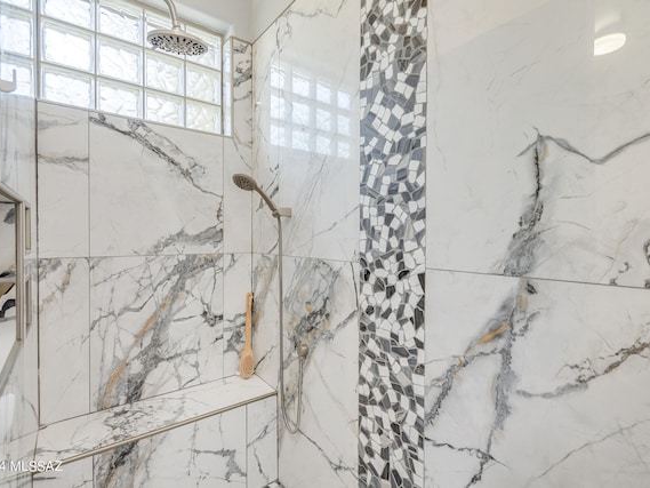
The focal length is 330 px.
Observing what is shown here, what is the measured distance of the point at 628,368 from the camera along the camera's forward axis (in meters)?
0.60

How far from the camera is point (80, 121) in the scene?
1498 mm

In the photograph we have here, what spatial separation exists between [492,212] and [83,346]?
5.76 ft

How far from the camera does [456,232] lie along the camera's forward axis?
892 mm

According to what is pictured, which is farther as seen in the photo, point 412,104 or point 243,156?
point 243,156

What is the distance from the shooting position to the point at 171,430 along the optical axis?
4.65ft

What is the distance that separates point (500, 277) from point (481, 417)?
36 cm

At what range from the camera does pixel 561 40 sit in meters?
0.68

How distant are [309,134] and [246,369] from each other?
1324 millimetres

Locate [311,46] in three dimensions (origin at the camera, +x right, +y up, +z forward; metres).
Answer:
(-0.06, 0.86, 1.44)

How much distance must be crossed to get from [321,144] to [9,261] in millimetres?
1062

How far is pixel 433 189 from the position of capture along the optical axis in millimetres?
945

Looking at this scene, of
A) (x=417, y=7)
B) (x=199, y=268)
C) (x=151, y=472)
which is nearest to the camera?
(x=417, y=7)

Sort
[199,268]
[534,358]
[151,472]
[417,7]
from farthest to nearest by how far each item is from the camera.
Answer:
1. [199,268]
2. [151,472]
3. [417,7]
4. [534,358]

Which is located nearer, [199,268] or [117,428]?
[117,428]

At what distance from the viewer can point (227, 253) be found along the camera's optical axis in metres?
1.89

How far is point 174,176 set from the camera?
5.67 feet

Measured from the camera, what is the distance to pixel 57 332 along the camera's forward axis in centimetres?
145

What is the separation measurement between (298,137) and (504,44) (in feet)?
3.09

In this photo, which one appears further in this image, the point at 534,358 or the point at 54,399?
the point at 54,399

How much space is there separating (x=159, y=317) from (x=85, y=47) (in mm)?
1359

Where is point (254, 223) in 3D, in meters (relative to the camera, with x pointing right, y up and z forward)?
(-0.42, 0.12, 1.95)

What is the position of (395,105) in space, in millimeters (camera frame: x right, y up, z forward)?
(227, 440, 1046)
